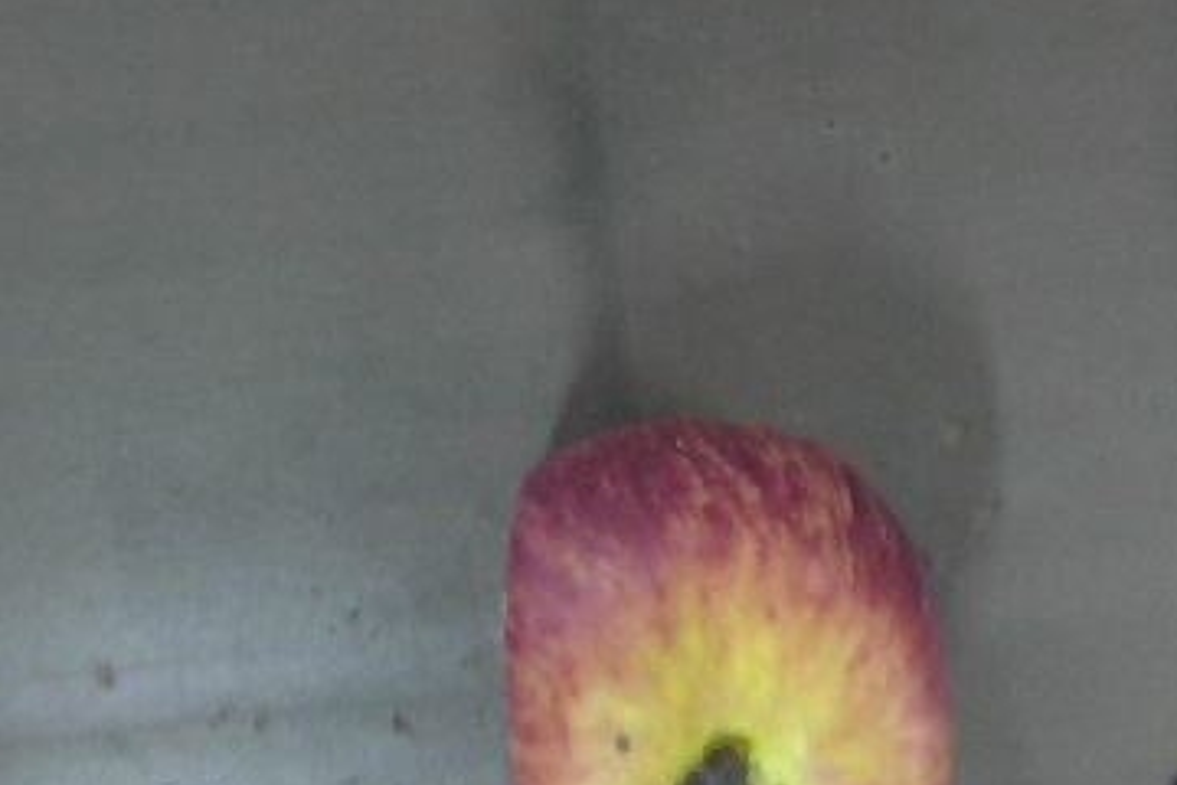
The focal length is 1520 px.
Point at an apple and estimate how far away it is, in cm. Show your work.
Location: (727, 695)
Opposite edges: (512, 712), (946, 690)
Size in pixels = sqrt((946 - 512)^2 + (712 - 690)^2) = 435 px
True size ≈ 5.3 cm
Depth = focal length * true size / size in pixels = 1520 * 5.3 / 435 = 18.5 cm
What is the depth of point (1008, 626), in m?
0.242
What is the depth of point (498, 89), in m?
0.235
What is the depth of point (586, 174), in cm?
23.6
